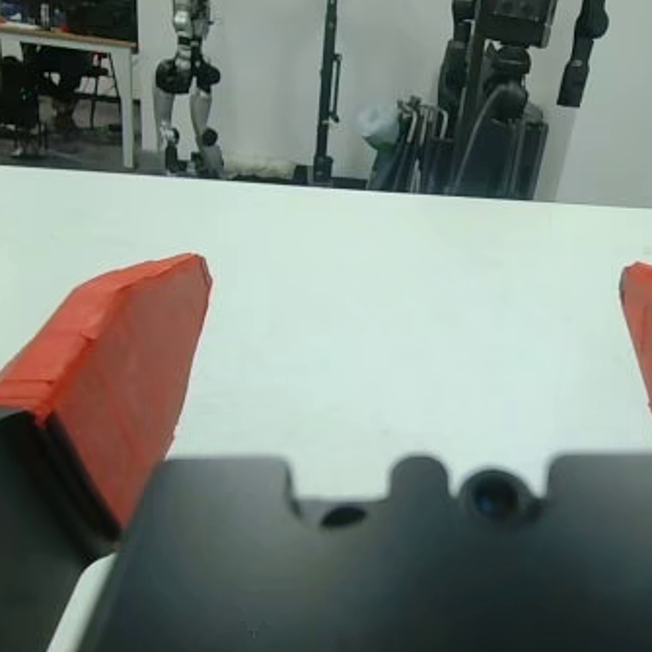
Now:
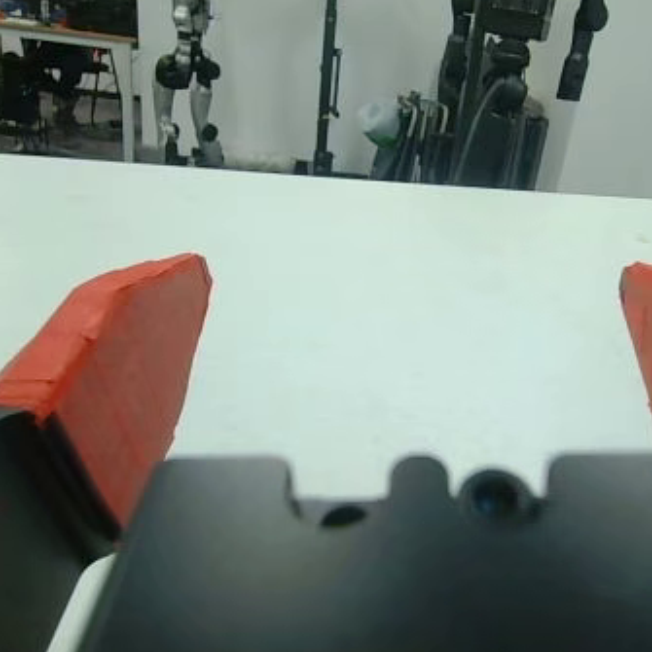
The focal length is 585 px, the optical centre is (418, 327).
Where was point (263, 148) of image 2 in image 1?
[263, 153]
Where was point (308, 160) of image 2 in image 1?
[308, 165]
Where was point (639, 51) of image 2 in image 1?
[639, 57]
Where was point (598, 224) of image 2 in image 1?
[603, 236]
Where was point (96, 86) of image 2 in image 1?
[95, 90]
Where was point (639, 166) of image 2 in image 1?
[639, 172]
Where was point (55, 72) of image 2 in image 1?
[54, 77]
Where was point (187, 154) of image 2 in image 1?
[187, 159]
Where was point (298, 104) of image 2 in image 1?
[298, 108]
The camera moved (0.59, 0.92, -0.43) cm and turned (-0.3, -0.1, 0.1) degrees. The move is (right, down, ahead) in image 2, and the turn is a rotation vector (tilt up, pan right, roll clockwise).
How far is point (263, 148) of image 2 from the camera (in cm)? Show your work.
Same point in image 1: (263, 153)
Lens distortion: small
Without the rotation = (263, 153) rotated by (0.3, 0.1, -0.1) degrees = (264, 150)
Parallax in y = 150 - 148 = 2 px, too small to triangulate
Estimated depth ≈ 310.6 cm
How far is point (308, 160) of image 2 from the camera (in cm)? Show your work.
Same point in image 1: (308, 165)
Lens distortion: small
Without the rotation = (308, 165) rotated by (0.3, 0.1, -0.1) degrees = (309, 162)
Parallax in y = 162 - 160 = 2 px, too small to triangulate
Estimated depth ≈ 313.3 cm
